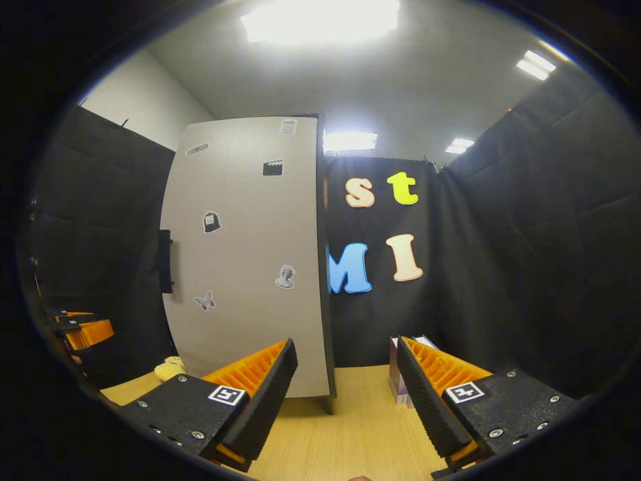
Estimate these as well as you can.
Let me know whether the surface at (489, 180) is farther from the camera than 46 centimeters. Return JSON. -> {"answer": true}
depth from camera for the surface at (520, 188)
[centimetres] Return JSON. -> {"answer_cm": 50.6}
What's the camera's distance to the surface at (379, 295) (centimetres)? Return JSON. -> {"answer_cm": 97.0}
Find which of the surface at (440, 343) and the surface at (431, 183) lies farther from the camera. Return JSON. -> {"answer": "surface at (431, 183)"}
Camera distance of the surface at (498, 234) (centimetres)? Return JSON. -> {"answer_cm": 64.5}
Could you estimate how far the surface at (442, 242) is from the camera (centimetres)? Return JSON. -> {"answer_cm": 97.9}
